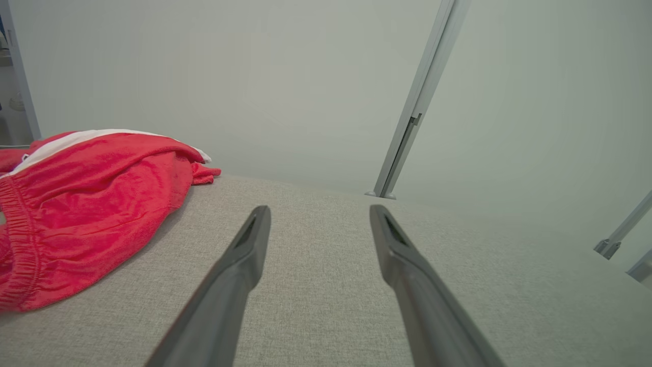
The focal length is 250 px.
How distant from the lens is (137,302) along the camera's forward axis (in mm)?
199

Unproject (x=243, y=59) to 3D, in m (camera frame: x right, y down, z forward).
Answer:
(-0.192, -0.274, 0.582)

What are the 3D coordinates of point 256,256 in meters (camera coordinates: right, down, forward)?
(-0.022, 0.026, 0.081)

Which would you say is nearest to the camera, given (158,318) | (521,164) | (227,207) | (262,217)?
(262,217)

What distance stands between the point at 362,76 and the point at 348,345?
1.875ft

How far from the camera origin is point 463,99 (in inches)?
26.34

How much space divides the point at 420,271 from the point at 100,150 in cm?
35.4

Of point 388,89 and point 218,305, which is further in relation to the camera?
point 388,89

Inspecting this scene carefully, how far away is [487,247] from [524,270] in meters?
0.056

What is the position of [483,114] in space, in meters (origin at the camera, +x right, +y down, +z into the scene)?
(0.438, -0.173, 0.690)

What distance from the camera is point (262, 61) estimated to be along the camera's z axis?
0.587 metres

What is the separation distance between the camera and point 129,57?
55.9 cm

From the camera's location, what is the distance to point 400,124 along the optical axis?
688 millimetres

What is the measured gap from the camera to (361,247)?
31.6cm

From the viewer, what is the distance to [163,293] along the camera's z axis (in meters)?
0.210

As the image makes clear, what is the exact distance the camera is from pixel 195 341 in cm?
5.4

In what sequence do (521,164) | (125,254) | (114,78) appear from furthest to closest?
(521,164) → (114,78) → (125,254)

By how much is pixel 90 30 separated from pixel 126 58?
0.088m

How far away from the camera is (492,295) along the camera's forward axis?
291 millimetres

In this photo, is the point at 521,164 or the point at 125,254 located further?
the point at 521,164

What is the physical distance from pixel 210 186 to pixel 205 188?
11 mm

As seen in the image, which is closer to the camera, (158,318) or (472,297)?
(158,318)

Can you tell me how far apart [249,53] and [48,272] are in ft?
1.753
